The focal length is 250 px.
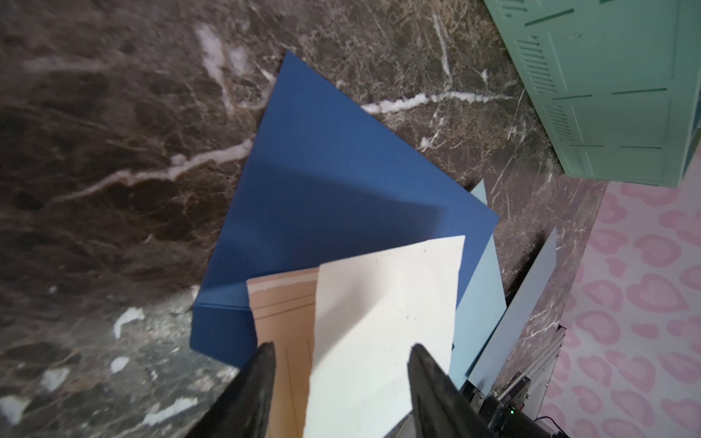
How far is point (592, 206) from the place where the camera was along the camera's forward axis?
43.2 cm

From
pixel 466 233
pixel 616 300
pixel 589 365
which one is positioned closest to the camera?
pixel 466 233

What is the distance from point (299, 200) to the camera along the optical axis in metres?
0.121

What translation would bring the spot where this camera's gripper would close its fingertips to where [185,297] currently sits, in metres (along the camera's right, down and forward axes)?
(-0.068, -0.019, 0.010)

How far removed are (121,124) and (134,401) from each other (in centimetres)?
10.7

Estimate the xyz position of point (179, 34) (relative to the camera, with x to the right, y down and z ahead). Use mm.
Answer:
(-55, -58, 83)

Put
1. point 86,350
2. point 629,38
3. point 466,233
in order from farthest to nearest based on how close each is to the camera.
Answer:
point 466,233, point 629,38, point 86,350

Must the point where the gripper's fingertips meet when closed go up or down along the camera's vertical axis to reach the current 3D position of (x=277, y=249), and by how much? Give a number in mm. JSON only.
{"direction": "up", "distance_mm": 36}

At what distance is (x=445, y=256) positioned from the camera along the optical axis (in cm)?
16.4

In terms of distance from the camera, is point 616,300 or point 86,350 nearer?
point 86,350

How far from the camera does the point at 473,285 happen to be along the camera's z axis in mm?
245

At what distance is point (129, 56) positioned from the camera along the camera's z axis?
0.078 metres

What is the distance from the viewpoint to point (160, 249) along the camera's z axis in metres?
0.096

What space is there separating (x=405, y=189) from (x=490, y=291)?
19.1cm

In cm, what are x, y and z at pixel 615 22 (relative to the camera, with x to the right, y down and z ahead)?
(14.9, -10.0, 13.3)

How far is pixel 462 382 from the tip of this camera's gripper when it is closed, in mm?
287

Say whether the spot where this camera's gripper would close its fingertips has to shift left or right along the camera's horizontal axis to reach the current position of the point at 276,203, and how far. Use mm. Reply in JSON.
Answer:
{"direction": "left", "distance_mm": 31}

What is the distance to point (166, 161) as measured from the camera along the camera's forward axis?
90mm

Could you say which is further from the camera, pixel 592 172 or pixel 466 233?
pixel 592 172

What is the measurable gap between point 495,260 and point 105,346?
30.0cm

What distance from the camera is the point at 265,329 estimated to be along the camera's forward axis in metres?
0.122

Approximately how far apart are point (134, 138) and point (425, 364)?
0.123 meters

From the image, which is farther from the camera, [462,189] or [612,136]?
[612,136]

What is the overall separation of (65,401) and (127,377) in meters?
0.018

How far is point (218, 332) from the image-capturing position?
0.117 meters

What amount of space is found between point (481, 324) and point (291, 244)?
0.264 metres

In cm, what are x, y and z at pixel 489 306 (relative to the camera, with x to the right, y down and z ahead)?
(16.8, 9.5, 28.0)
